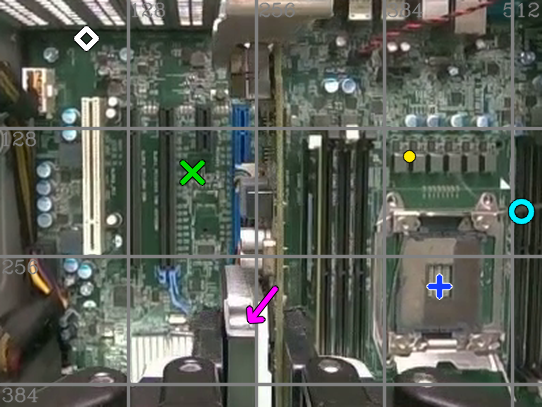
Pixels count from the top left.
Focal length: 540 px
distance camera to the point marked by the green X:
30 centimetres
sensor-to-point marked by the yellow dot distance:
31 centimetres
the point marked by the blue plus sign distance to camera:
33 centimetres
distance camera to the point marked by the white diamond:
28 centimetres
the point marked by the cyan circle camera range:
32 centimetres
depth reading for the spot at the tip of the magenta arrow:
14 centimetres
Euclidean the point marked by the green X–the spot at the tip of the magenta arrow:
17 centimetres
